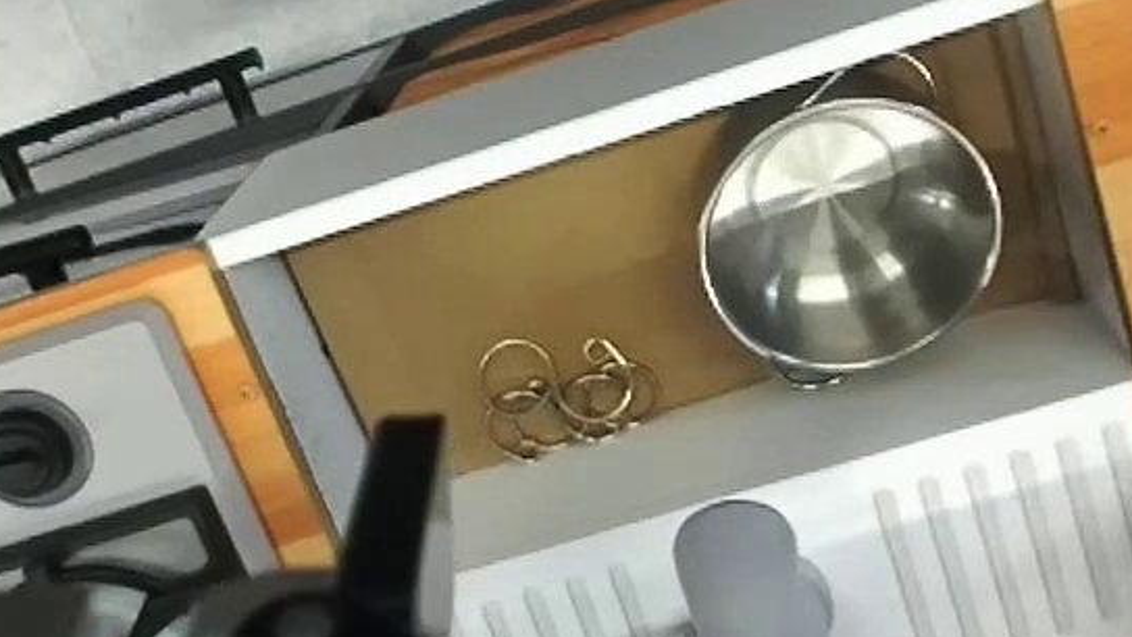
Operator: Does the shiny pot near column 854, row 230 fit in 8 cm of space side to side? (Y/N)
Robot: N.
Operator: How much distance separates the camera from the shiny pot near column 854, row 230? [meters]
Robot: 0.637
